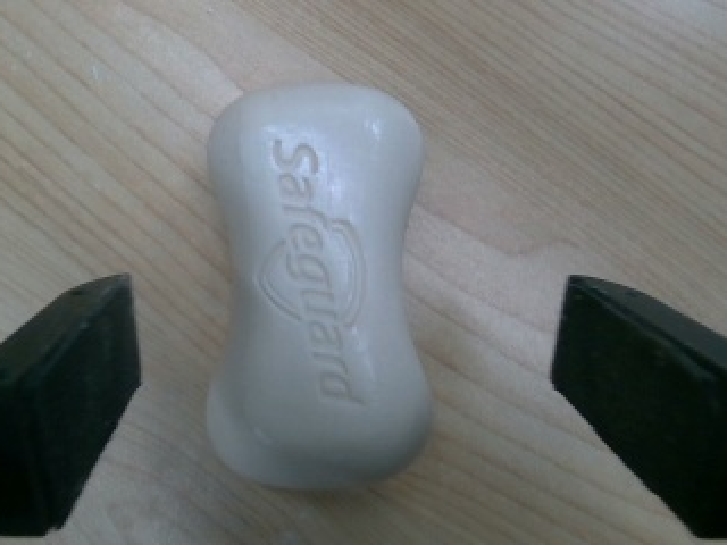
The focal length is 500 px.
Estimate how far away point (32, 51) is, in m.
0.141
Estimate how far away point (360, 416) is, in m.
0.101
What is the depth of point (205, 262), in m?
0.135
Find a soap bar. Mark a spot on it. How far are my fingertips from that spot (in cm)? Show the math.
Where the fingertips would meet: pixel (345, 300), depth ≈ 11.2 cm
Soap bar: pixel (319, 403), depth ≈ 10.1 cm
Ahead = object depth - fingertip depth = 10.1 - 11.2 = -1.1 cm
Right of the fingertips ≈ -0.6 cm
Down from the fingertips ≈ 2.0 cm
Straight-line distance = sqrt(ahead^2 + right^2 + down^2) = sqrt((-1.1)^2 + (-0.6)^2 + 2.0^2) = 2.4 cm
